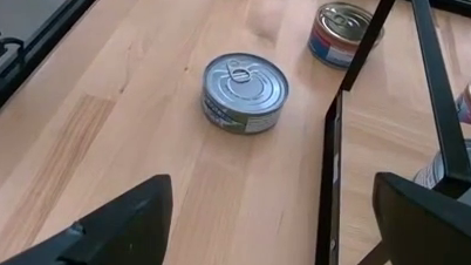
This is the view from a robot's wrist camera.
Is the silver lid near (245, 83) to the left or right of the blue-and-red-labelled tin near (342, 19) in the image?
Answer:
left
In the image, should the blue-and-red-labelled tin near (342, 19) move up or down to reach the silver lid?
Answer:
down
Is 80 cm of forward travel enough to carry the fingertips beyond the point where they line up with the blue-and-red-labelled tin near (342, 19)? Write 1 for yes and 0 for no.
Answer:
1
